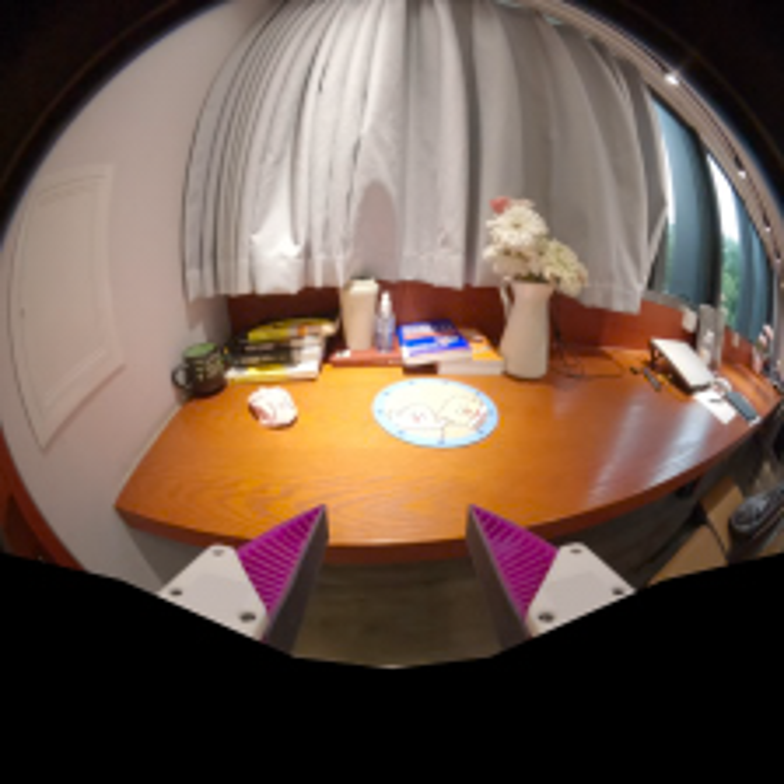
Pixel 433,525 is 0 centimetres above the table.
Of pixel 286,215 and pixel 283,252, pixel 286,215 is higher.
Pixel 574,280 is 24 centimetres above the table.
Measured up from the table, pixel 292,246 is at 28 centimetres.
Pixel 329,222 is 32 centimetres above the table.
